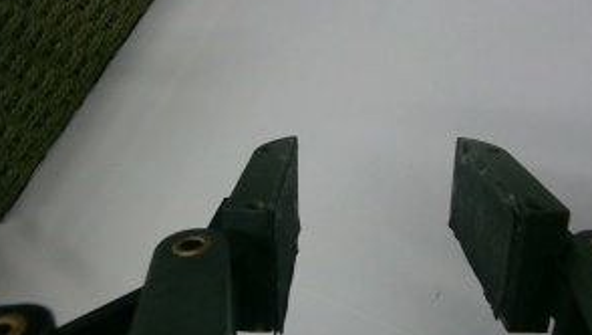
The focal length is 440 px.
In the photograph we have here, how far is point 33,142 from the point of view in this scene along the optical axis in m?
0.38

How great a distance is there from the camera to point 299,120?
229 mm

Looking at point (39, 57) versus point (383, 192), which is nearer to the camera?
point (383, 192)

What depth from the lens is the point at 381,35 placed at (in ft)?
0.72

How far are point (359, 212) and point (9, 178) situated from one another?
12.53 inches

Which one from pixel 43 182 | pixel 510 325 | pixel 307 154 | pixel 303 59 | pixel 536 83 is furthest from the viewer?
pixel 43 182

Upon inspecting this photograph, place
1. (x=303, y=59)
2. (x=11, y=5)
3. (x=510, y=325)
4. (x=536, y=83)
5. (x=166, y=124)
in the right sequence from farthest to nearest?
(x=11, y=5) → (x=166, y=124) → (x=303, y=59) → (x=536, y=83) → (x=510, y=325)

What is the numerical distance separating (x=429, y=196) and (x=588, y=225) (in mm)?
55

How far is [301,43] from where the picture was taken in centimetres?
25.7

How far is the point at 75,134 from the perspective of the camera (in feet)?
1.24

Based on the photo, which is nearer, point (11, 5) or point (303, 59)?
point (303, 59)

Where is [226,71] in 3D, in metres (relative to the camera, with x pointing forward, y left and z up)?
(0.290, 0.045, 0.063)

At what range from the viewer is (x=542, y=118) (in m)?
0.15

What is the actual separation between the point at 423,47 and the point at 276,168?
0.14 metres

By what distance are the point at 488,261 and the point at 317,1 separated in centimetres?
22.5

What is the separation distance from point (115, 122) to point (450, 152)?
0.27m

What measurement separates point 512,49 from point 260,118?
0.443ft

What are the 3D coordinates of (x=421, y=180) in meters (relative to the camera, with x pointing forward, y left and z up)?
(0.171, -0.050, -0.005)

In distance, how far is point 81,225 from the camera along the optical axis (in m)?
0.31

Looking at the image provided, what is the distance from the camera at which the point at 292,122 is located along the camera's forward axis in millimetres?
231

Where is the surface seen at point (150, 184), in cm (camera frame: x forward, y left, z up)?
(28.2, 8.9, -1.0)

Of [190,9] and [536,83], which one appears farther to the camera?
[190,9]

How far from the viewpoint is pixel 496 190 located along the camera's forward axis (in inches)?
2.92
